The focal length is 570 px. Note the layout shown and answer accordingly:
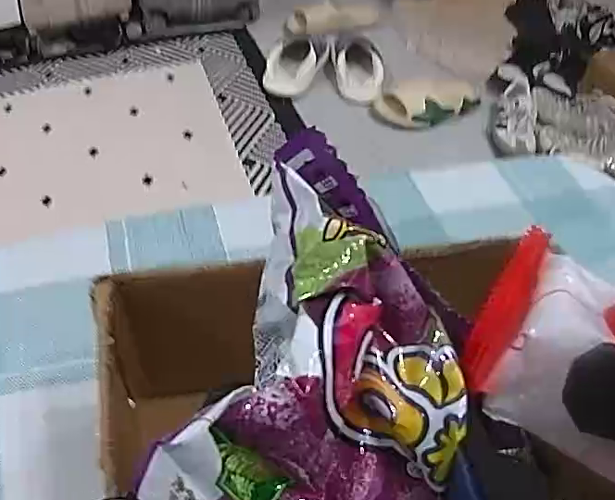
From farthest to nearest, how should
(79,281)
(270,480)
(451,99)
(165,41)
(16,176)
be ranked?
(165,41) → (451,99) → (16,176) → (79,281) → (270,480)

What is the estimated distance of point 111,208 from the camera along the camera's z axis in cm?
99.2

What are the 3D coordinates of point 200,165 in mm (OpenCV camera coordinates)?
(-208, -164, 1087)

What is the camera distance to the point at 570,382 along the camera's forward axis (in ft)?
0.343

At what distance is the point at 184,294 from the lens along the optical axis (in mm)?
228

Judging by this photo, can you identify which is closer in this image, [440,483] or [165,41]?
[440,483]

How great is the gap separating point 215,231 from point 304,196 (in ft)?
0.894

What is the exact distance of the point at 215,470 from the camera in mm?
88

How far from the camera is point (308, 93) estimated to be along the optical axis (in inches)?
50.28

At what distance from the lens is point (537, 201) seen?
435 mm

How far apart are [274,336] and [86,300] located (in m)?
0.264

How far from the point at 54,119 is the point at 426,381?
1242 millimetres

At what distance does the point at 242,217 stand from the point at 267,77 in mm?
943

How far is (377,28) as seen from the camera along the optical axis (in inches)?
60.86

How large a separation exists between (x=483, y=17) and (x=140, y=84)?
3.704 feet

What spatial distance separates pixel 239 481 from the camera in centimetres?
9.0

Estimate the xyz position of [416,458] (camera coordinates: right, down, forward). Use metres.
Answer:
(0.019, 0.038, 0.097)

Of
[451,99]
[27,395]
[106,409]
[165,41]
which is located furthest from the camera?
[165,41]

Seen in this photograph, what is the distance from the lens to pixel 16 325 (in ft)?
1.037

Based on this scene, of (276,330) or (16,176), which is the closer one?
(276,330)

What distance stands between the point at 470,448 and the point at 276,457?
3.5cm

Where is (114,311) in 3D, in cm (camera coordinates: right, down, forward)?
(-7.4, 2.3, 21.0)

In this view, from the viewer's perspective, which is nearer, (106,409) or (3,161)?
(106,409)
